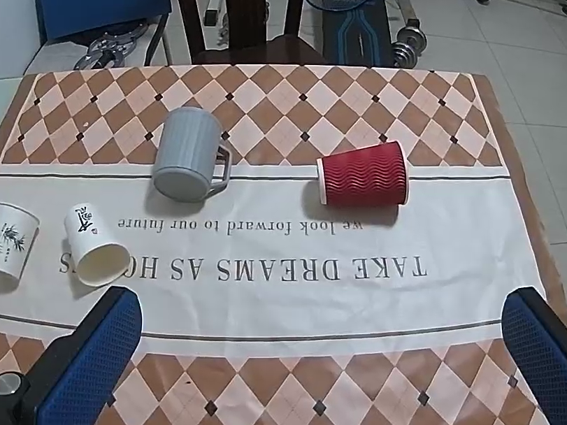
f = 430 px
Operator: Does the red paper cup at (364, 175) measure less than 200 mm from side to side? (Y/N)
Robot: Y
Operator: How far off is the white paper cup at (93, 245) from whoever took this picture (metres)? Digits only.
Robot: 0.458
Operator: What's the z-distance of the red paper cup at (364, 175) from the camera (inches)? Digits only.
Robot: 21.8
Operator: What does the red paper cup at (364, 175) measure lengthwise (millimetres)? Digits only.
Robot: 115
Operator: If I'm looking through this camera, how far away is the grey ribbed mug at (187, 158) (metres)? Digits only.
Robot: 0.535
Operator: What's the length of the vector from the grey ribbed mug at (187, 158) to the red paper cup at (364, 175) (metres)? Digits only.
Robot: 0.229
